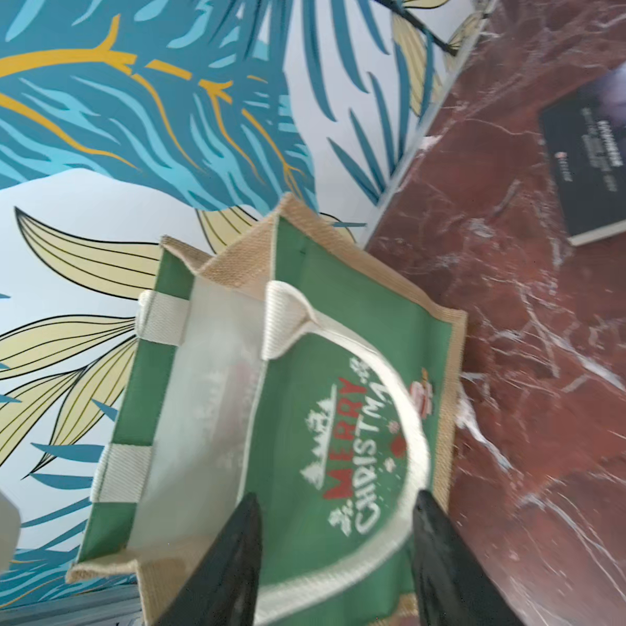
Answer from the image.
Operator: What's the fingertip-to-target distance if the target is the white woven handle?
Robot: approximately 4.2 in
